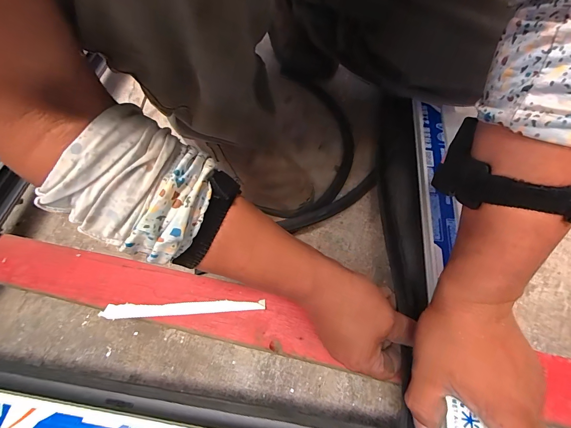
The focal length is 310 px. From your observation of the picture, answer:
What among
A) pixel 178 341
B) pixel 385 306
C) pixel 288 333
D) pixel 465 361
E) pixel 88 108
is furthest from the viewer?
pixel 178 341

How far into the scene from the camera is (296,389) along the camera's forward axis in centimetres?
35.0

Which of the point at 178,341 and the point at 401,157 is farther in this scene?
the point at 401,157

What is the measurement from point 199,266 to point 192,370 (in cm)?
19.5

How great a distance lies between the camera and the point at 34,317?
0.406 metres

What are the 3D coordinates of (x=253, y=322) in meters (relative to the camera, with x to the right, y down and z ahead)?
(-0.036, 0.119, 0.345)

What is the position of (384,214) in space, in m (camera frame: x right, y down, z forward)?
(0.126, 0.001, 0.399)

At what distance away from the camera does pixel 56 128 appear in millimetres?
174

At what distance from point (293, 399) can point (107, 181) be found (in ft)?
0.974

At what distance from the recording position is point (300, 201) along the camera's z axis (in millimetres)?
444

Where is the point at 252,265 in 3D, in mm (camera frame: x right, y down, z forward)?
(-25, 39, 239)

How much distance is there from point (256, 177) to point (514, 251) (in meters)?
0.310

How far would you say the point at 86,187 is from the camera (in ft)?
0.605

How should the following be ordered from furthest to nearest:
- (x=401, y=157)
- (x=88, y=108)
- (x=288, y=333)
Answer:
(x=401, y=157) → (x=288, y=333) → (x=88, y=108)

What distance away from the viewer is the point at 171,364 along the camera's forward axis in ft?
1.217

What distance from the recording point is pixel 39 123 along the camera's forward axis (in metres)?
0.168

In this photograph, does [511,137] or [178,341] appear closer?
[511,137]

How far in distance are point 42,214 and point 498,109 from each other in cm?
58.8

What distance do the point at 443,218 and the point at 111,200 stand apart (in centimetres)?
31.2

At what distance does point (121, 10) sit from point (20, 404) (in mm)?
324

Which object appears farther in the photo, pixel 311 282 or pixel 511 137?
pixel 311 282

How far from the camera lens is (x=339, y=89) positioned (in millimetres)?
602

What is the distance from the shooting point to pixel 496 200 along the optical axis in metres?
0.215
